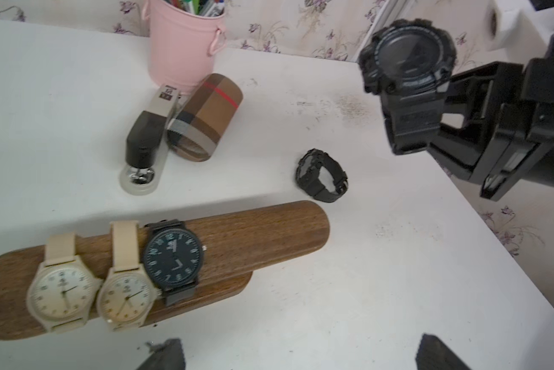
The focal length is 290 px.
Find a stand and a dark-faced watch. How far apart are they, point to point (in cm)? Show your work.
Stand: pixel (253, 230), depth ≈ 24.9 cm
Dark-faced watch: pixel (172, 258), depth ≈ 20.4 cm
Difference in the image plane ≈ 5.1 cm
Depth difference = 24.9 − 20.4 = 4.5 cm
Total distance = √(difference in the image plane² + depth difference²) = √(5.1² + 4.5²) = 6.8 cm
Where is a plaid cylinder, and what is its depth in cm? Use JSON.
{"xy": [204, 120], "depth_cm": 36.9}
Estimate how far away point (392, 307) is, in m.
0.37
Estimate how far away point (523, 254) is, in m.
0.60
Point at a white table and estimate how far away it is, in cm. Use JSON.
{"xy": [11, 116], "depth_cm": 30.8}
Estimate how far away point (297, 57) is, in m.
0.65
